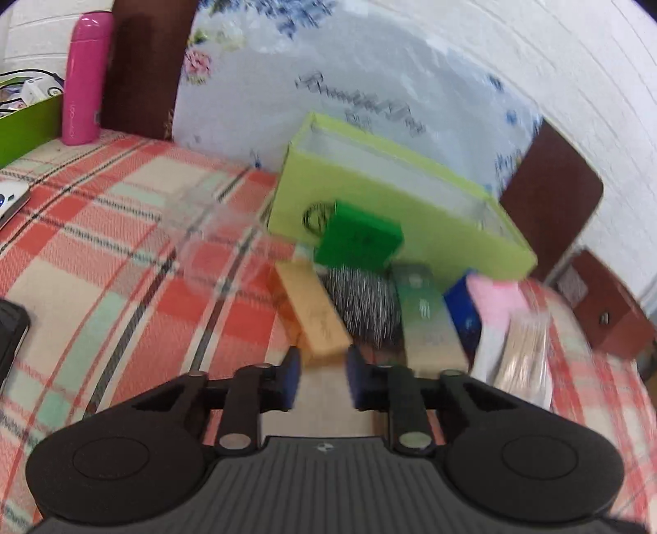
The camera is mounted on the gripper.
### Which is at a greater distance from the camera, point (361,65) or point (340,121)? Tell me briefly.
Probably point (340,121).

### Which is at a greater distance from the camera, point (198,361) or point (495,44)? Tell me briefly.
Probably point (495,44).

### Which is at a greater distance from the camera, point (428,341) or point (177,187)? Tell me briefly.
Probably point (177,187).

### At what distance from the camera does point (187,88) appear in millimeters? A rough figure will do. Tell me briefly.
Roughly 316 mm.

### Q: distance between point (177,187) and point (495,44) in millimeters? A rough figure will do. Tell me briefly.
My estimate is 441 mm.

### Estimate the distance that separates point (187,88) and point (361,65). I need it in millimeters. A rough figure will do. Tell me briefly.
It's about 227 mm.

